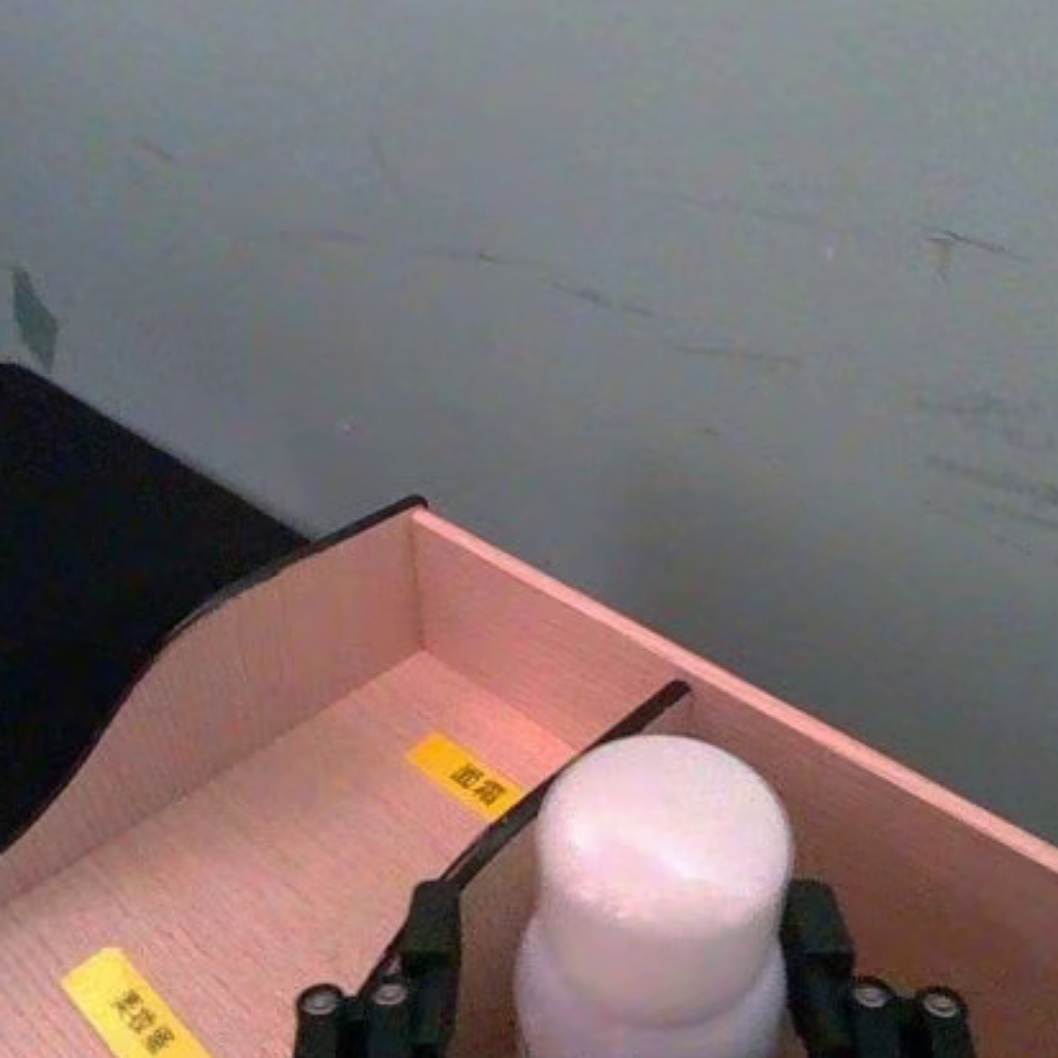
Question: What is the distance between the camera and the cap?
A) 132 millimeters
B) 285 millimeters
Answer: A) 132 millimeters

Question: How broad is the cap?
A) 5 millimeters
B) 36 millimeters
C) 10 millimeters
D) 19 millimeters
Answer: B) 36 millimeters

